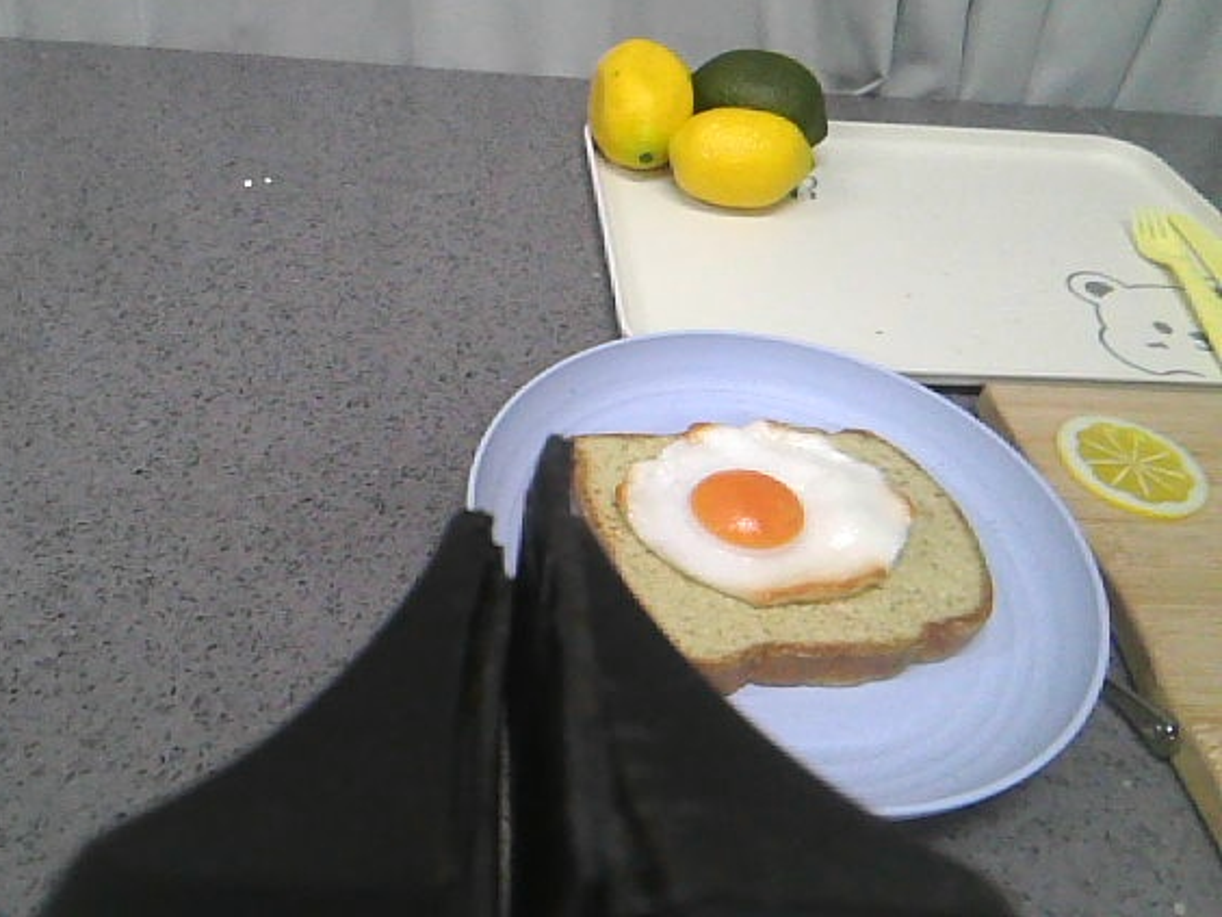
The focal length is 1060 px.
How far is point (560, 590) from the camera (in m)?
0.10
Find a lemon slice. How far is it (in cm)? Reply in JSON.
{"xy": [1127, 462], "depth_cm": 44.4}
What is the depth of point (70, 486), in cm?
41.5
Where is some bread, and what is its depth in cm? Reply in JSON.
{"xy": [930, 603], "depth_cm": 37.1}
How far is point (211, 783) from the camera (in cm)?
6.6
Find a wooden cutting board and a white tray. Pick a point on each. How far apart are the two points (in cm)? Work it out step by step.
Wooden cutting board: at (1162, 564), depth ≈ 40.5 cm
White tray: at (950, 254), depth ≈ 60.2 cm
Difference across the image ≈ 13.4 cm
Depth difference = 60.2 − 40.5 = 19.7 cm
Distance = √(difference across the image² + depth difference²) = √(13.4² + 19.7²) = 23.8 cm
